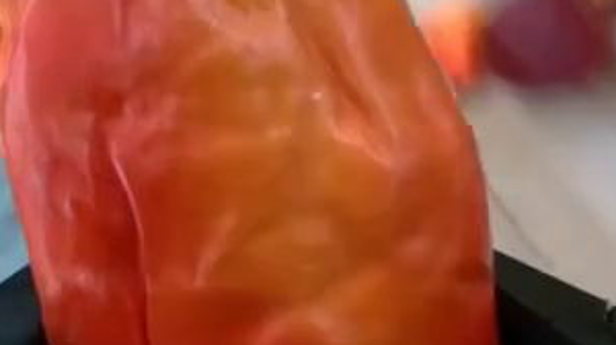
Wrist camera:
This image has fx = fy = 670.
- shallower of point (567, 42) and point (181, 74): point (181, 74)
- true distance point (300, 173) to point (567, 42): 23 centimetres
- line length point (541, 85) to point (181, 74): 24 centimetres
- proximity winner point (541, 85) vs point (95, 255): point (95, 255)
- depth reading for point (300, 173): 7 centimetres
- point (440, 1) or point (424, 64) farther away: point (440, 1)
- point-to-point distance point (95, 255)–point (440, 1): 31 centimetres
